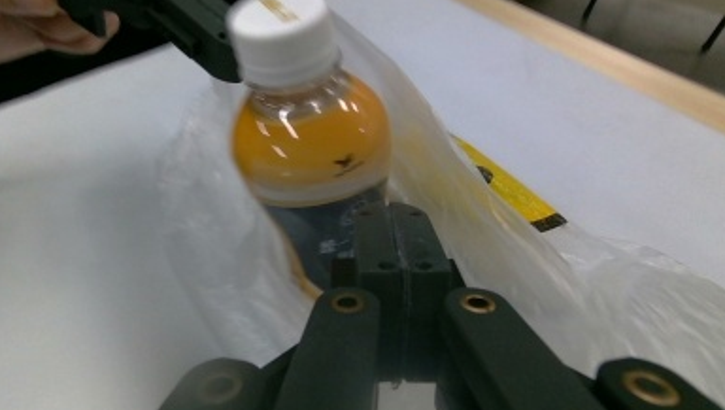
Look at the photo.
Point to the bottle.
(310, 135)

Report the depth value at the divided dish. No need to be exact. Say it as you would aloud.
Not in frame.

